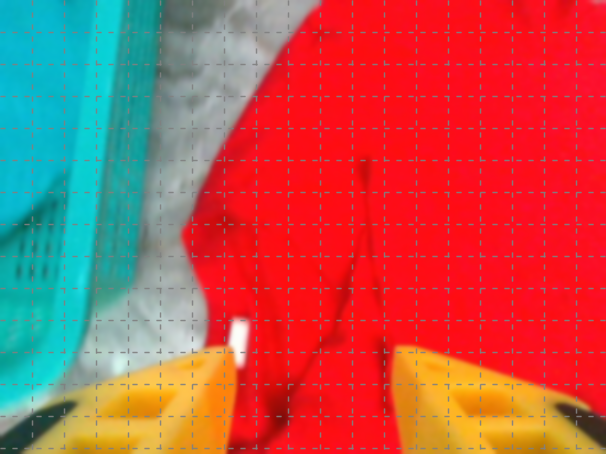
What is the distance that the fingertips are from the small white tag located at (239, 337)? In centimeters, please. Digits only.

14.3

